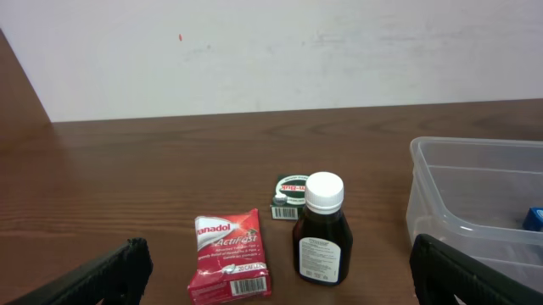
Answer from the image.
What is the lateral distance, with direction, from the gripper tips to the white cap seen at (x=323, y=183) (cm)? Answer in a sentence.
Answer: The lateral shift required before the jaws line up with the white cap seen at (x=323, y=183) is 4 centimeters right.
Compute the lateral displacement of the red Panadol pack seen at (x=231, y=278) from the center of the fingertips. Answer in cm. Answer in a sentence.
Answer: The sideways correction needed to align the end effector with the red Panadol pack seen at (x=231, y=278) is 4 centimeters left.
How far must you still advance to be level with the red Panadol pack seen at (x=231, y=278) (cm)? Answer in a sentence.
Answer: The approach depth from the fingertips to the red Panadol pack seen at (x=231, y=278) is about 9 centimeters.
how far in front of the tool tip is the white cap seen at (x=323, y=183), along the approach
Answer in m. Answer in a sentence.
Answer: Projected onto the approach axis, the distance from the fingertips to the white cap seen at (x=323, y=183) comes to 0.11 meters.
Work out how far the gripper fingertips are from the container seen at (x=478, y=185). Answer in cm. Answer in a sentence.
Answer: The separation between the fingertips and the container seen at (x=478, y=185) measures 32 centimeters.
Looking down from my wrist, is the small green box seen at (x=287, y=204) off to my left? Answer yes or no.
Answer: No.
